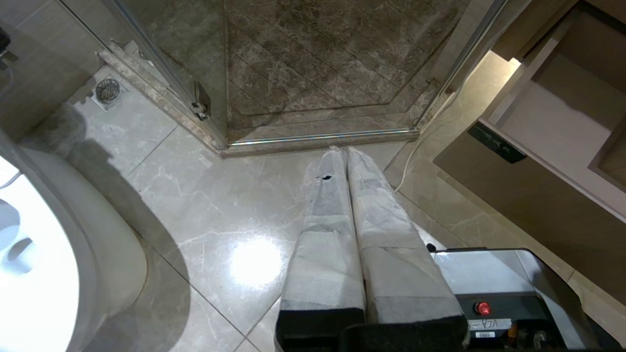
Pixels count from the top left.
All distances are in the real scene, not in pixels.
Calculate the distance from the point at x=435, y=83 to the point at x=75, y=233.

1036 mm

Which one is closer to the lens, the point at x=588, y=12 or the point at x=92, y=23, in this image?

the point at x=588, y=12

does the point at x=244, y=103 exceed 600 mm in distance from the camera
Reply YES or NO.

YES

